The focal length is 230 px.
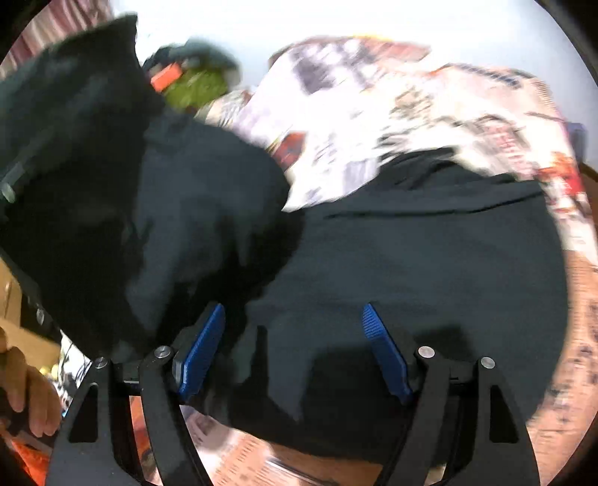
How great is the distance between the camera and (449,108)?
0.909ft

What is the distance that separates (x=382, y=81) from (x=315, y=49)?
17.5 centimetres

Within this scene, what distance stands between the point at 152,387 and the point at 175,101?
147.0 centimetres

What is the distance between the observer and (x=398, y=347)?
7.4 centimetres

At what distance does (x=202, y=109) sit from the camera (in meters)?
0.88

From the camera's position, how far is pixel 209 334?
0.295 ft

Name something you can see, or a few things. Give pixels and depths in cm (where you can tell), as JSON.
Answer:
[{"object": "garment", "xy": [429, 254]}, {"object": "patterned bedsheet", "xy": [373, 111], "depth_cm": 27.1}]

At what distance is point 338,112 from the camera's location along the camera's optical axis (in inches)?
11.51

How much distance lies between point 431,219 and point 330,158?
0.519 ft

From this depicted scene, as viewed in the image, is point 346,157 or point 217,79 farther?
point 217,79

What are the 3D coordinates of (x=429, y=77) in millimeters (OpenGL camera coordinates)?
(277, 342, -310)

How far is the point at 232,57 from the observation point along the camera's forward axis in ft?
3.55

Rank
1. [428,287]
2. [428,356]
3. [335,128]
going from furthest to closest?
1. [335,128]
2. [428,287]
3. [428,356]

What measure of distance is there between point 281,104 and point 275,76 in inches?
3.68

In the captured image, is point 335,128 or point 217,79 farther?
point 217,79

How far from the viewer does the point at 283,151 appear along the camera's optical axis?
0.36 meters

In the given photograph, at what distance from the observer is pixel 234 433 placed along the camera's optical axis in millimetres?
137

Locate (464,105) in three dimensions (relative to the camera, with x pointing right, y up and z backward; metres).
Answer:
(0.308, 0.252, -0.267)
